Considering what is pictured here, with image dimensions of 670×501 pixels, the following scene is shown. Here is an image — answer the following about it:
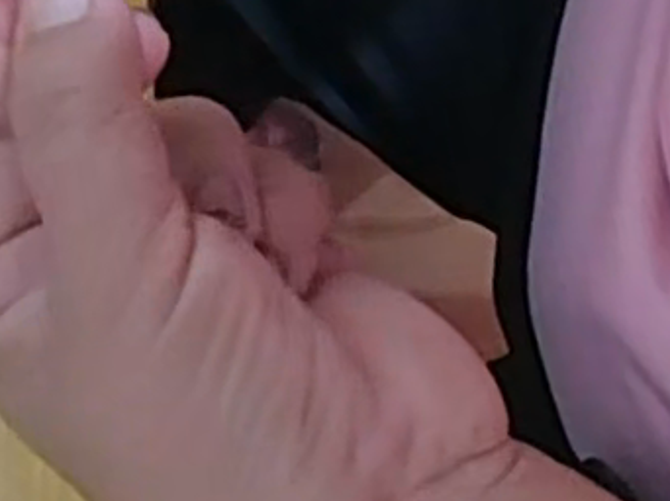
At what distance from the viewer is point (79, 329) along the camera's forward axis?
0.183m

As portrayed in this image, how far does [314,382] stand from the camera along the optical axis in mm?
191

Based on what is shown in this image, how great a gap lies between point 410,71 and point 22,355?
0.745 feet

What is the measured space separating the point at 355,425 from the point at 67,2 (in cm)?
7.9

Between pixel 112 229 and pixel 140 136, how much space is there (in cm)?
1.5

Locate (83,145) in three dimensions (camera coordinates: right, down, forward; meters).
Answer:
(-0.037, -0.015, 0.184)

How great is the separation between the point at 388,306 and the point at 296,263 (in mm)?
18

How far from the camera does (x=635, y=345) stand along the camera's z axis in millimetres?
270

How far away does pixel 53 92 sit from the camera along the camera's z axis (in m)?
0.186

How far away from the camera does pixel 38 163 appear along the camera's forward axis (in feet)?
0.602

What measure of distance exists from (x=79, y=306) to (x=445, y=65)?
242 millimetres

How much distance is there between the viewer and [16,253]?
216mm

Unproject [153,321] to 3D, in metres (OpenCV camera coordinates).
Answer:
(-0.026, 0.010, 0.183)

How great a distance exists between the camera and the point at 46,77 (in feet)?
0.613

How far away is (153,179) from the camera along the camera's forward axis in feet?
0.612

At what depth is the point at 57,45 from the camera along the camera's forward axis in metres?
0.189

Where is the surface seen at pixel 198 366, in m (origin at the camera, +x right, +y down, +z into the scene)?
(-0.020, 0.017, 0.183)
